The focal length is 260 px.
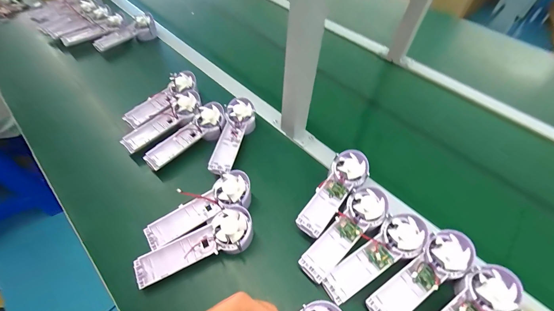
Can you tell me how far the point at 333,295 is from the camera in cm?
36.6

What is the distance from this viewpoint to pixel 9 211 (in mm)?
997

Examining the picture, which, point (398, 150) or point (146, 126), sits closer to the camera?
point (146, 126)

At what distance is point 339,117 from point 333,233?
1.287 feet

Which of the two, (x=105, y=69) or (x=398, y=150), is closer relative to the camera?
(x=105, y=69)

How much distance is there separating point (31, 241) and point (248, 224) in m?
1.190

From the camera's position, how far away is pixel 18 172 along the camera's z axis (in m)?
0.914

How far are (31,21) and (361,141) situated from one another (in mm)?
1094

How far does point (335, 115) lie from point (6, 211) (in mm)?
1255

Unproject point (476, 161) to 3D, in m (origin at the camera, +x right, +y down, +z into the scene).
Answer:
(0.694, 0.021, 0.915)

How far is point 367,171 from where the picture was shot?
0.464 metres

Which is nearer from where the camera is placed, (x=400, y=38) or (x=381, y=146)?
(x=400, y=38)

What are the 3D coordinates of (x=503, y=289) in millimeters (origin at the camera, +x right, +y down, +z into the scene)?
(304, 179, 352)

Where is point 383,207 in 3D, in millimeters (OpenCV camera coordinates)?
(171, 83, 421)

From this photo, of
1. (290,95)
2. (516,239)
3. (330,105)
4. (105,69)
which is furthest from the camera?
(516,239)

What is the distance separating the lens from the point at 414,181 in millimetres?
1032

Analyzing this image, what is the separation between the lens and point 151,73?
832mm

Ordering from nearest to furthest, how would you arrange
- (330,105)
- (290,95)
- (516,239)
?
(290,95)
(330,105)
(516,239)

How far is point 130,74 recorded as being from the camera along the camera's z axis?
818 mm

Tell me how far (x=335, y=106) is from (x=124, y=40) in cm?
59.4

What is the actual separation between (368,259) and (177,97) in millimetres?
468

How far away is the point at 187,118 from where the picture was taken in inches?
21.08

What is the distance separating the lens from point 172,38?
792mm
